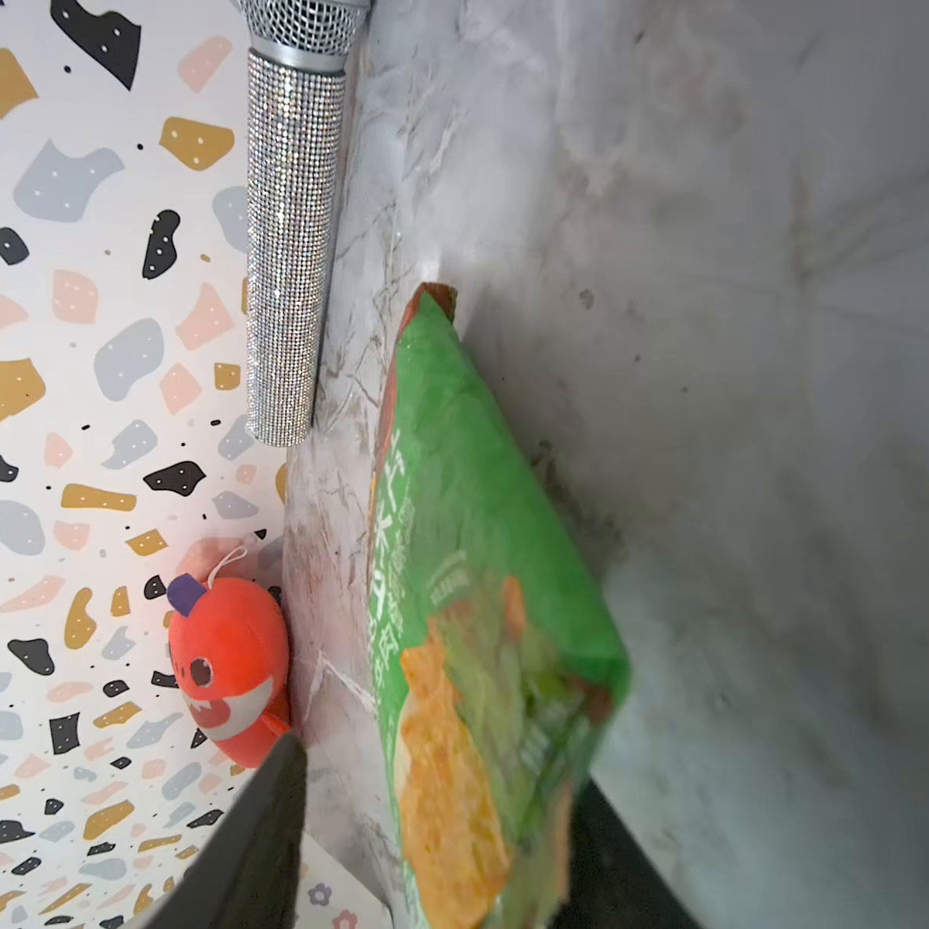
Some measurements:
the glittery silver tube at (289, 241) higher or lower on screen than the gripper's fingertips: higher
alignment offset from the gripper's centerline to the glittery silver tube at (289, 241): left: 5.7 cm, up: 6.5 cm
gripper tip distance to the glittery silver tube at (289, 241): 21.5 cm
